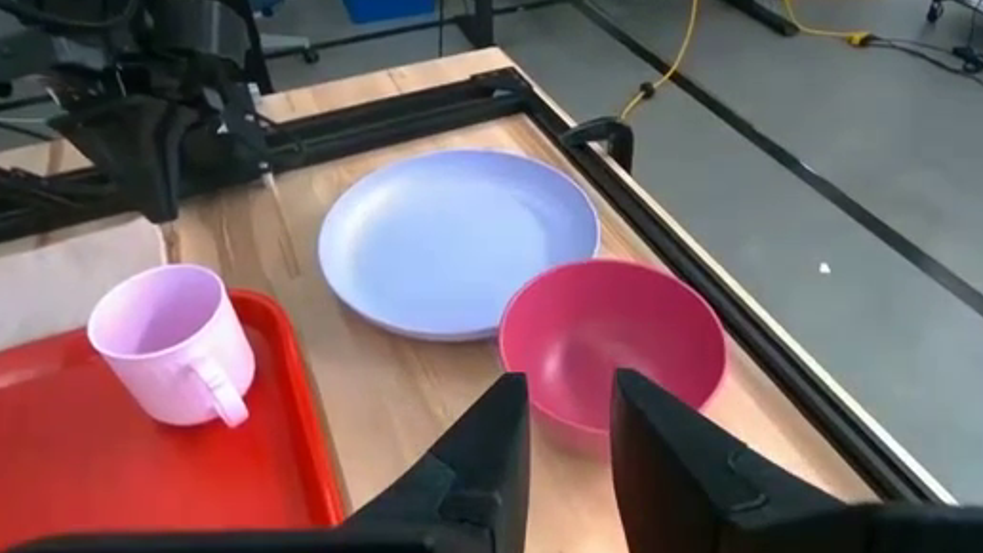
Compute the position of the pink cup relative to the camera in mm. Axis convention: x right, y forward, z up.
Answer: (-222, 400, -55)
